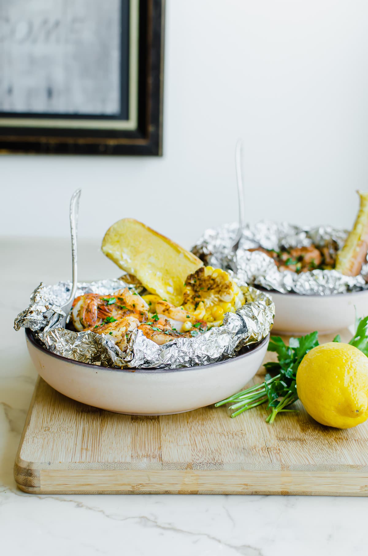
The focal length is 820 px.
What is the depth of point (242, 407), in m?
0.627
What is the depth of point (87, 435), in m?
0.586
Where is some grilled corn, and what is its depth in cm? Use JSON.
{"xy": [211, 295], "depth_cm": 67.8}
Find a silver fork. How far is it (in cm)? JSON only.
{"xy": [74, 252], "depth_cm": 65.3}
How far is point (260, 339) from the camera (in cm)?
61.9
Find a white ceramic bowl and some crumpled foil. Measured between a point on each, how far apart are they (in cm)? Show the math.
White ceramic bowl: pixel (147, 382), depth ≈ 57.1 cm
Crumpled foil: pixel (140, 345), depth ≈ 57.3 cm
Offset in the image plane ≈ 2.6 cm
Depth offset = 57.3 − 57.1 = 0.2 cm
Total distance = √(offset in the image plane² + depth offset²) = √(2.6² + 0.2²) = 2.6 cm
